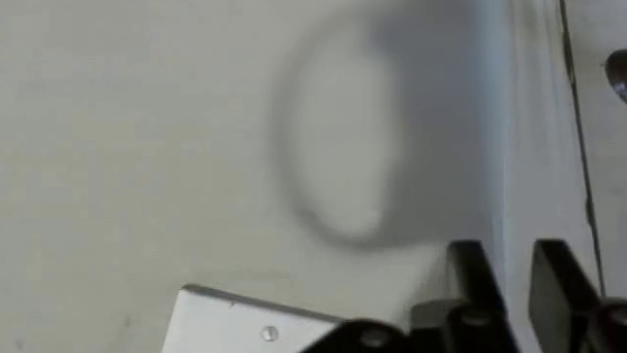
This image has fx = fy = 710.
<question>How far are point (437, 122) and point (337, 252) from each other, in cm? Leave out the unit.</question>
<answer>11.4</answer>
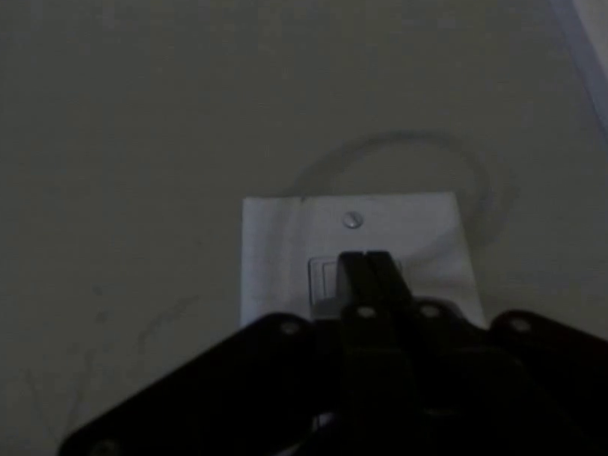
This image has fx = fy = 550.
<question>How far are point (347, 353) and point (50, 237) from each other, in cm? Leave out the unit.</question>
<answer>13.8</answer>
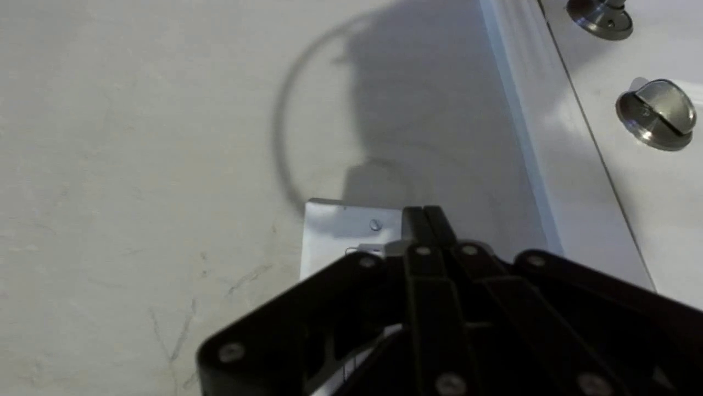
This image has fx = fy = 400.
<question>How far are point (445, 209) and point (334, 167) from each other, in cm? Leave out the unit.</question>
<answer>7.3</answer>
